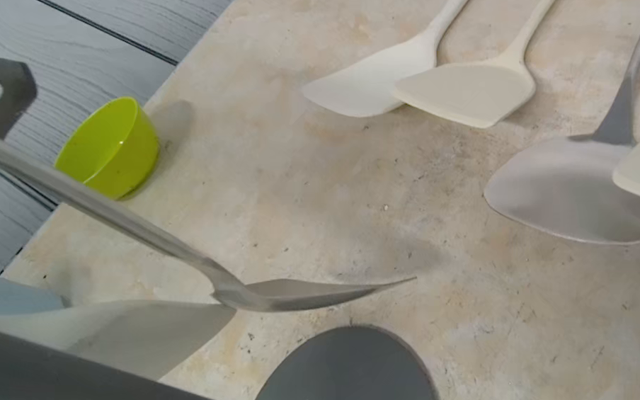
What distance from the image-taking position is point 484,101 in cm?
29.7

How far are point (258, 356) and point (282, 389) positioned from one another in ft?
0.12

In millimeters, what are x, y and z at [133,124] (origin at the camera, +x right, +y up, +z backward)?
(-177, 73, -527)

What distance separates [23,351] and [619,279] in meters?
0.25

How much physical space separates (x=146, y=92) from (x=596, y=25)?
59.6 centimetres

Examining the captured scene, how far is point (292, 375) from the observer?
327 millimetres

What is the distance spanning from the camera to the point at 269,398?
1.084 feet

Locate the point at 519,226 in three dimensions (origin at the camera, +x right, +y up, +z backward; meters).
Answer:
(0.123, -0.017, -0.277)

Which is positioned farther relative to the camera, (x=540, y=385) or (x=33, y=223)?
(x=33, y=223)

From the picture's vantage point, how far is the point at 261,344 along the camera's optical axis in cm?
35.9

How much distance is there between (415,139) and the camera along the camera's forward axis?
0.36 m

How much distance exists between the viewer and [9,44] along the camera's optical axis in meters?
0.63

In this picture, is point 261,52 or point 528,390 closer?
point 528,390

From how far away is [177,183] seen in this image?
0.52 metres

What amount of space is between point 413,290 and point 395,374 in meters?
0.05

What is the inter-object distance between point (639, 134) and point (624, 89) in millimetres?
31

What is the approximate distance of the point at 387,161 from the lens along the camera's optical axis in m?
0.37

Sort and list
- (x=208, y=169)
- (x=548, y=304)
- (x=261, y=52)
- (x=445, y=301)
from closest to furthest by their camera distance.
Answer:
(x=548, y=304) → (x=445, y=301) → (x=208, y=169) → (x=261, y=52)

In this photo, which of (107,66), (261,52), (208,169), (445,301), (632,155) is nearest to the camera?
(632,155)

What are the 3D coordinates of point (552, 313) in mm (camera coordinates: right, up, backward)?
(127, -59, -244)

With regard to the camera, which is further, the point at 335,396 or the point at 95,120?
the point at 95,120

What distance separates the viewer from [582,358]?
0.23 metres

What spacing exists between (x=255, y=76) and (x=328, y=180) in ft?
0.65
